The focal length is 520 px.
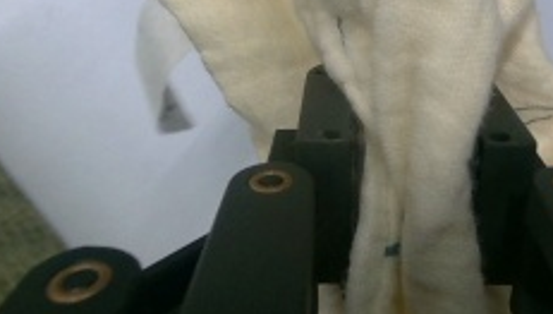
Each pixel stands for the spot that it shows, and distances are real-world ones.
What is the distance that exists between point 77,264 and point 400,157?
0.164 ft

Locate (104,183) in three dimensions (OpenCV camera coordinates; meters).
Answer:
(-0.087, 0.013, 0.286)

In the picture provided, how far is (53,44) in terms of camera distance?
11.81 inches

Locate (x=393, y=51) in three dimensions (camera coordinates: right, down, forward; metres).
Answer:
(0.020, -0.017, 0.084)

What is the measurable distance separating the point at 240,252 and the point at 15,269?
20.3 centimetres

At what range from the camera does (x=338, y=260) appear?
0.088 meters

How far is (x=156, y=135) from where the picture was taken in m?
0.283

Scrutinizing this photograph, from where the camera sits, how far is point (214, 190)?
10.80 inches

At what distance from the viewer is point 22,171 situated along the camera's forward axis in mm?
296

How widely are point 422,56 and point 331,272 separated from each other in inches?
1.53

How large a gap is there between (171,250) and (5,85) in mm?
129

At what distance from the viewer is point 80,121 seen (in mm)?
293

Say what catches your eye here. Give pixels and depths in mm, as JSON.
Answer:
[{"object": "cloth", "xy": [415, 70], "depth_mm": 83}]

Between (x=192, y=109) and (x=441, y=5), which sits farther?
(x=192, y=109)

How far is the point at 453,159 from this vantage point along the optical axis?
0.266ft

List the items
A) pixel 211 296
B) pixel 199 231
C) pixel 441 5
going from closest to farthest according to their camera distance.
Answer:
1. pixel 211 296
2. pixel 441 5
3. pixel 199 231

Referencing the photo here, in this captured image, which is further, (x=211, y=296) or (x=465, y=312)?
(x=465, y=312)

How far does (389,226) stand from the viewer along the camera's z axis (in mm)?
88
